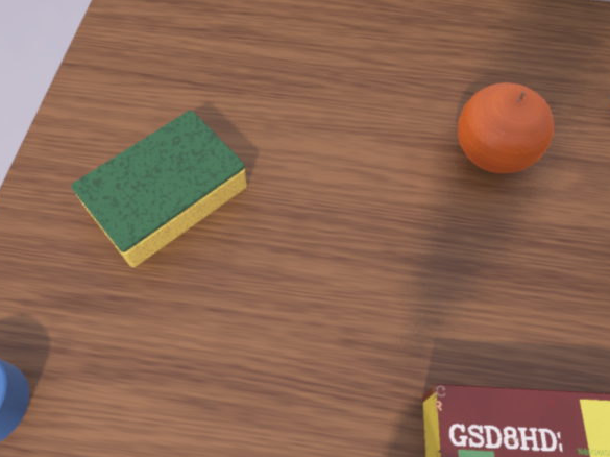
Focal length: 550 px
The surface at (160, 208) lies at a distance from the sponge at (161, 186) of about 0.7 inches.
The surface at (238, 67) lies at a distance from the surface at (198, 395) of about 11.3 inches.
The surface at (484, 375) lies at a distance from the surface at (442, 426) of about 2.7 inches.
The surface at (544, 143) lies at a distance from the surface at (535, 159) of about 0.5 inches.
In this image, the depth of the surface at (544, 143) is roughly 16.0 inches.
